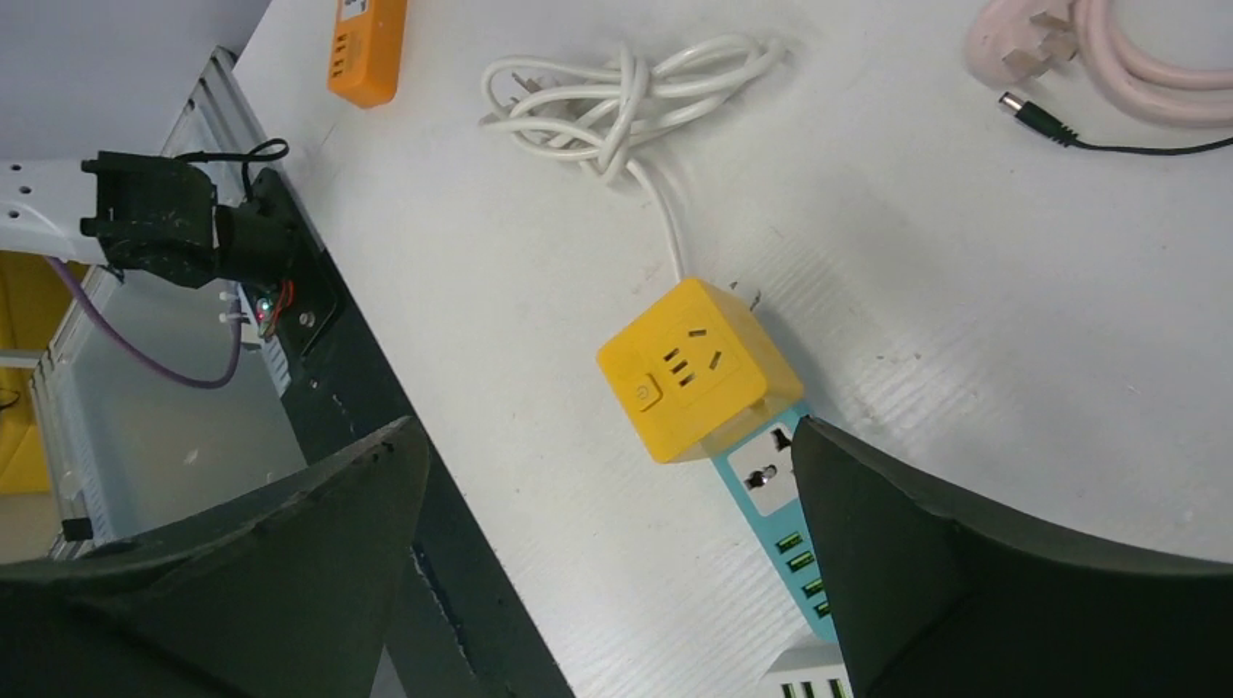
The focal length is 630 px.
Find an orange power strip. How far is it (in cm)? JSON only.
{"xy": [365, 54], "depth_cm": 49.2}
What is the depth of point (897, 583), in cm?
9.5
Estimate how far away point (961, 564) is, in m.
0.077
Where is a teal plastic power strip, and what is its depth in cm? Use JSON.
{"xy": [755, 464], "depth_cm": 29.8}
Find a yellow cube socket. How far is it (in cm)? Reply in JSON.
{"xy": [704, 381], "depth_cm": 25.2}
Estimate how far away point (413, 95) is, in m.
0.505
